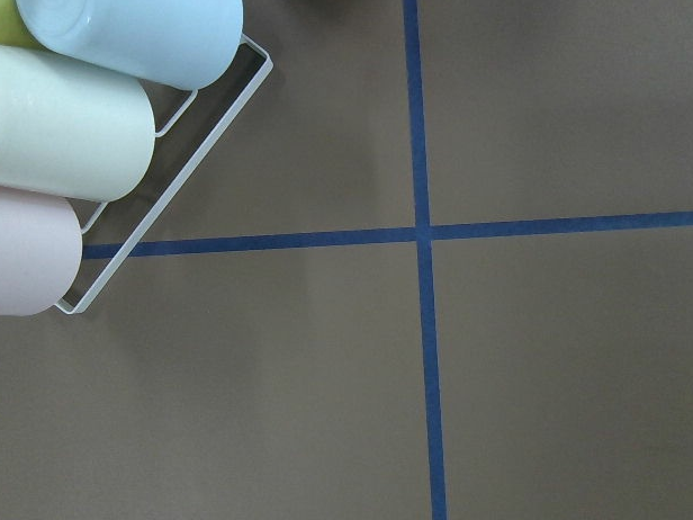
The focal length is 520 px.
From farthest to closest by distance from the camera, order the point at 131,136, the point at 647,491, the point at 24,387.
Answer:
1. the point at 24,387
2. the point at 647,491
3. the point at 131,136

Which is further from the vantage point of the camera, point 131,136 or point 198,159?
point 198,159

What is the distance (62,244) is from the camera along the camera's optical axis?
10.62 inches

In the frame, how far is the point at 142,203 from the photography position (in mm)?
373

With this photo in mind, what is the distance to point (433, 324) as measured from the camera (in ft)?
1.181

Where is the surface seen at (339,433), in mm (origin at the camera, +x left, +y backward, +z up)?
(5, -361, -120)

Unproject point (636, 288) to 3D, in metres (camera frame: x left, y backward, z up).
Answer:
(-0.195, -0.353, -0.019)

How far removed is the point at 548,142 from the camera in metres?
0.360

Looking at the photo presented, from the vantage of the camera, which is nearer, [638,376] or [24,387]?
[638,376]

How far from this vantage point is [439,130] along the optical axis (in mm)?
364

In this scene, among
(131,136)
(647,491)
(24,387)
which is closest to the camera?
(131,136)

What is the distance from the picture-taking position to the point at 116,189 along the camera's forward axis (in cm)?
27.8

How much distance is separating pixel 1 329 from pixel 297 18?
309 mm

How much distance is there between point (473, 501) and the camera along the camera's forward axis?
13.96 inches

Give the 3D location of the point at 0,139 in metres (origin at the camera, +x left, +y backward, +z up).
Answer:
(0.146, -0.219, 0.051)

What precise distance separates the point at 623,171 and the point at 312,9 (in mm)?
244

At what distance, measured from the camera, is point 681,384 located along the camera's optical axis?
350mm

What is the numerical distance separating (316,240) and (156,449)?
0.186 metres

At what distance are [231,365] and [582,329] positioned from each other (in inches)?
9.54

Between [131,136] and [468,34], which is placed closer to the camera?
[131,136]

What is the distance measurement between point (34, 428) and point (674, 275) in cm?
45.9

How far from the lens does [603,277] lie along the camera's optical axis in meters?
0.355

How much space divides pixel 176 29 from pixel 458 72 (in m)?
0.198
